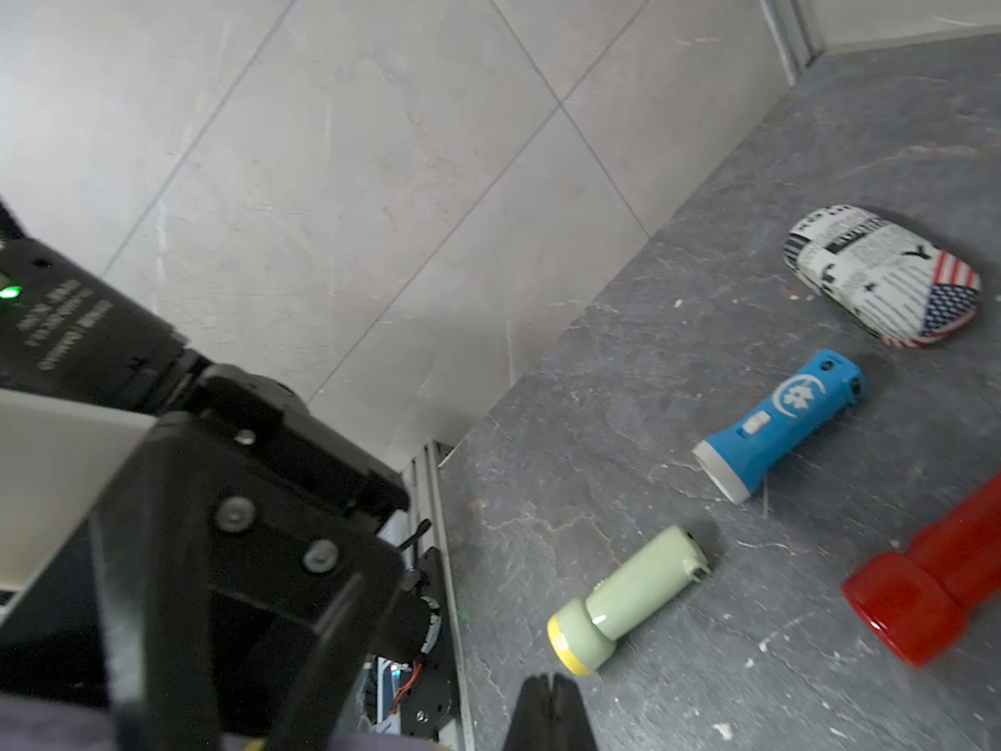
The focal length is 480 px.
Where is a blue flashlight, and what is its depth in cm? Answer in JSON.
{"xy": [742, 450], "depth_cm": 32.5}
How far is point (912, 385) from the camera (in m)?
0.310
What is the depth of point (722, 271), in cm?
50.1
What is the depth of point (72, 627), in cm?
11.0
